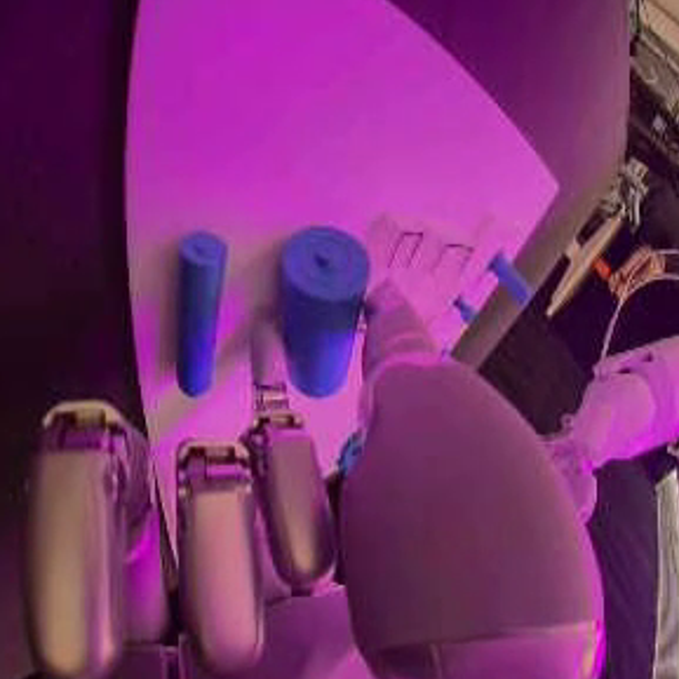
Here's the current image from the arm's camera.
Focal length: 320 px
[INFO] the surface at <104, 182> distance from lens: 7 cm
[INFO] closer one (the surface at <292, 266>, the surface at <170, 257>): the surface at <170, 257>
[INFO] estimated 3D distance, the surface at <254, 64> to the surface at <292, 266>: 6 cm
